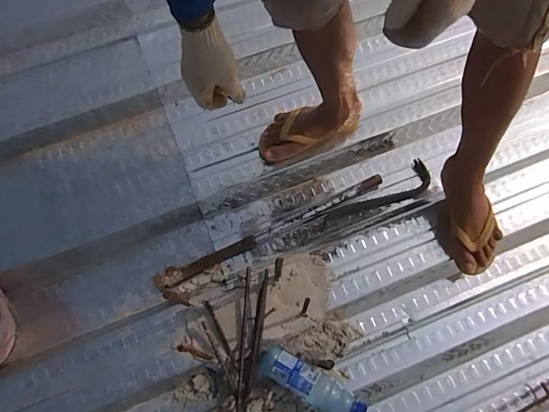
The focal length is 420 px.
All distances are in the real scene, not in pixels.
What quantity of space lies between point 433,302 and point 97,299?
0.734m

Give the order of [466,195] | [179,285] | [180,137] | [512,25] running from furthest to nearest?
[180,137] → [179,285] → [466,195] → [512,25]

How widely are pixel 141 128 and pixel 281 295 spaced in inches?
21.12

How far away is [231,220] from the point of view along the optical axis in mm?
970

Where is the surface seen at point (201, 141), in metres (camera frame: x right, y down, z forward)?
(-0.178, -0.157, 1.026)

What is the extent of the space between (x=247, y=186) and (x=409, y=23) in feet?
1.902

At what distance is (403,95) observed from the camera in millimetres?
1033

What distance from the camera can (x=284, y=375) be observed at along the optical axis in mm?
798

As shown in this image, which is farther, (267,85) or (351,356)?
(267,85)

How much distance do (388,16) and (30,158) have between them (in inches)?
35.75

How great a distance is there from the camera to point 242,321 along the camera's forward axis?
851mm

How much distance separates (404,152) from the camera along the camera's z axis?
1024 millimetres

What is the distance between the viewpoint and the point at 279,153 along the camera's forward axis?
95.0cm

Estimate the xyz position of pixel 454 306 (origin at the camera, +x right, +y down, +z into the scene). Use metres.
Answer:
(0.391, 0.217, 0.912)

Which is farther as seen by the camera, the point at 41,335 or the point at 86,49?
the point at 86,49

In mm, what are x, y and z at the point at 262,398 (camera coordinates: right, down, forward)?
(-23, 385, 841)

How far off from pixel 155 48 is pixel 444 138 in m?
0.775

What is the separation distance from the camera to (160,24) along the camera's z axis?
1.150 metres

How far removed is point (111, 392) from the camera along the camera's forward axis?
0.831 meters

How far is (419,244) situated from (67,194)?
81.3 cm

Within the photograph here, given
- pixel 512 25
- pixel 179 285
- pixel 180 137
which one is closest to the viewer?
pixel 512 25

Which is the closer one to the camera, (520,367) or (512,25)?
(512,25)

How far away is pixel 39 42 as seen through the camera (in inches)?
42.96
